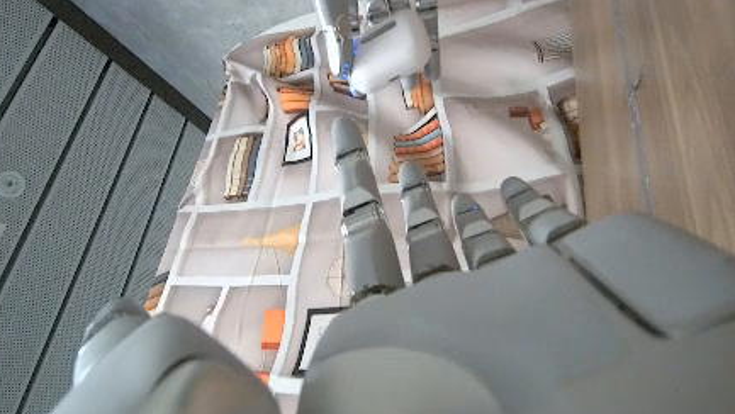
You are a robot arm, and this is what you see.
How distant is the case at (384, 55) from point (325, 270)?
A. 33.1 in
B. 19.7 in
B

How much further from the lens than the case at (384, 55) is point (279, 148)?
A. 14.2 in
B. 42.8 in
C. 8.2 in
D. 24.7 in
D

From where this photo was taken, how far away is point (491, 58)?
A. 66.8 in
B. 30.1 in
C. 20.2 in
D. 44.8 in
B

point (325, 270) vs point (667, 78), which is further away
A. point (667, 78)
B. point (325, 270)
B

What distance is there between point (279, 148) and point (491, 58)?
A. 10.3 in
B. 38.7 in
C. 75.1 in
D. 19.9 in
D

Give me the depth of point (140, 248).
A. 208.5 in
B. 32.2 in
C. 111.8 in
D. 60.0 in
D

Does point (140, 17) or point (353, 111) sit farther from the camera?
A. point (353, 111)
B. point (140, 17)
B

